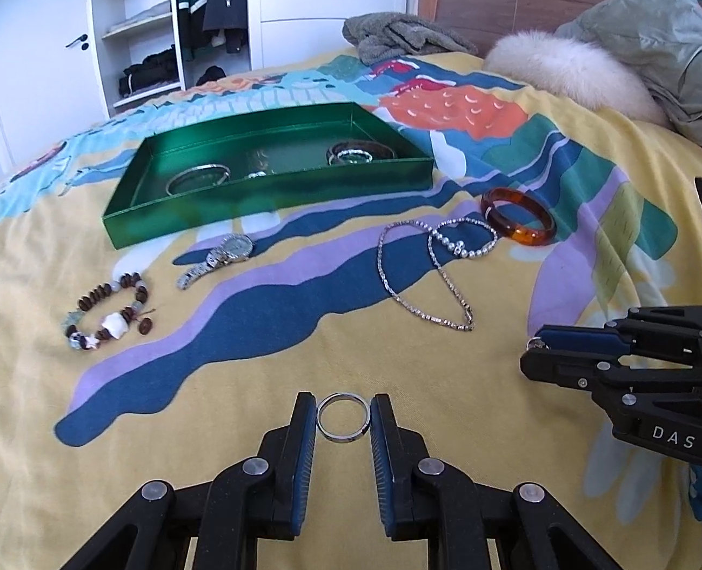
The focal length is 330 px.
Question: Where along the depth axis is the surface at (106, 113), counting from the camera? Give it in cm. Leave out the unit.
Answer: 105.7

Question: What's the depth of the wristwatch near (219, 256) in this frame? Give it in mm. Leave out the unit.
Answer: 222

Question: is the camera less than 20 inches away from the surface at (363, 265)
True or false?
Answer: True

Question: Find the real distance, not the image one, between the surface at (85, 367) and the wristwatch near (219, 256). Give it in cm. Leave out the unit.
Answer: 12.2

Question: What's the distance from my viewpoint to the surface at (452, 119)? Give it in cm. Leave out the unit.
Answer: 41.2

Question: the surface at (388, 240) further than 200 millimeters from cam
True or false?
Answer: True

